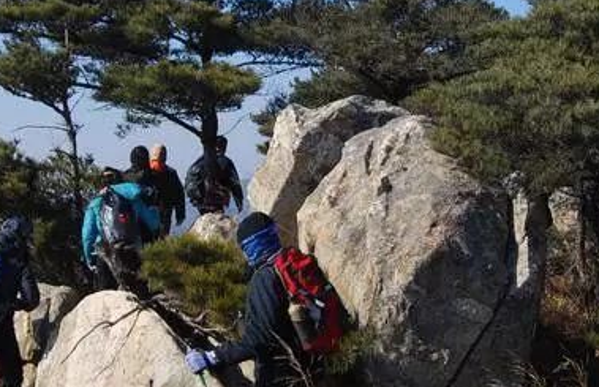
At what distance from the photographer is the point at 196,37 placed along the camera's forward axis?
2078 cm

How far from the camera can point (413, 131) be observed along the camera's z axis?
9.29m

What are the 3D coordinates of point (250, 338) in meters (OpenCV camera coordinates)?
(-0.34, 0.99, 6.75)

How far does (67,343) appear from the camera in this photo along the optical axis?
9520 mm

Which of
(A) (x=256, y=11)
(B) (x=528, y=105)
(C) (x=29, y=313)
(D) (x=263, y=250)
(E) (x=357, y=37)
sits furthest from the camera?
(A) (x=256, y=11)

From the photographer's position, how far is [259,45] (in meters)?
20.9

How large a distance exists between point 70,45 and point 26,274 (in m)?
12.6

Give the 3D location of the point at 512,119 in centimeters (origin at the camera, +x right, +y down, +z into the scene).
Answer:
(190, -67, 896)

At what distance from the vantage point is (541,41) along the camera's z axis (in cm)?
1009

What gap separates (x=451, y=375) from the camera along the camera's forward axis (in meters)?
8.16

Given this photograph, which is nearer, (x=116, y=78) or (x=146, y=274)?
(x=146, y=274)

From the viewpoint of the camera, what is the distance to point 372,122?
436 inches

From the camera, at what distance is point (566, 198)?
11.5 m

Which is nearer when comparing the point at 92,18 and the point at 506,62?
the point at 506,62

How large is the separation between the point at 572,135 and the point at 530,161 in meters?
0.42

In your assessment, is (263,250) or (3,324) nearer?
(263,250)

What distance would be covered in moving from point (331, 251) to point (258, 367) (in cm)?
225

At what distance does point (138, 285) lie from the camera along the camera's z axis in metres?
9.46

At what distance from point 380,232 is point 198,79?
9944mm

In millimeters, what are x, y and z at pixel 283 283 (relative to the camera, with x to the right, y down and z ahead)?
(-111, 617, 6780)

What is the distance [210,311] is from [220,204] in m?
4.39

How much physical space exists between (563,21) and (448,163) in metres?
2.47

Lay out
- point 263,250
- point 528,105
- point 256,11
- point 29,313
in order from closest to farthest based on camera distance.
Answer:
1. point 263,250
2. point 528,105
3. point 29,313
4. point 256,11
